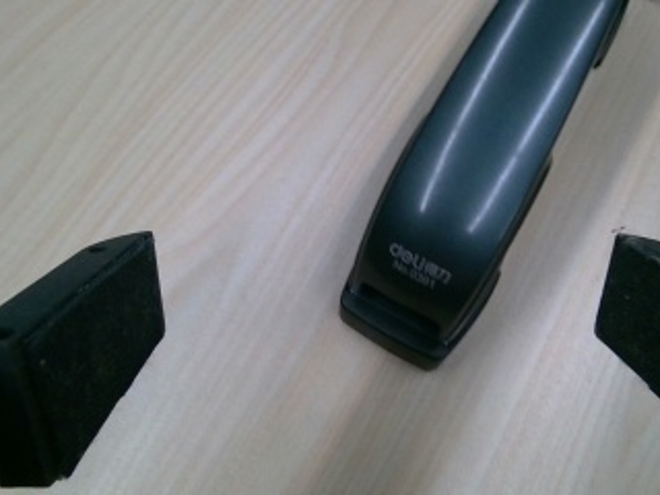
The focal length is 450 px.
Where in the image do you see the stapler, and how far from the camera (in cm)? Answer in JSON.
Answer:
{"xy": [473, 186], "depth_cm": 13.5}

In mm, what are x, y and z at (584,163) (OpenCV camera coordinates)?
(119, -39, 204)

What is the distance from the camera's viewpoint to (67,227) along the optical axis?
21.0cm

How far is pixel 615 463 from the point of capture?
155 mm

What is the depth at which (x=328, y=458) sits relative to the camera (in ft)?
0.534

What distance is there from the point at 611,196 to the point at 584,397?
9.1 centimetres

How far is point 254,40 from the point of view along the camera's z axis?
251 mm

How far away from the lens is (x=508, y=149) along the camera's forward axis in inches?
5.33

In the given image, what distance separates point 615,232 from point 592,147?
4.4cm

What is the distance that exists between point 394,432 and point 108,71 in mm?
236

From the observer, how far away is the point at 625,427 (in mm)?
159

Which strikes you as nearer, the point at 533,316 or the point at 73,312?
the point at 73,312

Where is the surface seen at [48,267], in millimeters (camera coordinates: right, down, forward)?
(-124, 9, 202)

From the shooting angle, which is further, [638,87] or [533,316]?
[638,87]

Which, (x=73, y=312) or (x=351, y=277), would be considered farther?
(x=351, y=277)

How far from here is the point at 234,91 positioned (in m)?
0.237

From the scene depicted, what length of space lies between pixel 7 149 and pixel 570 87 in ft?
0.843

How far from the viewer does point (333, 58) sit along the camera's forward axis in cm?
24.1
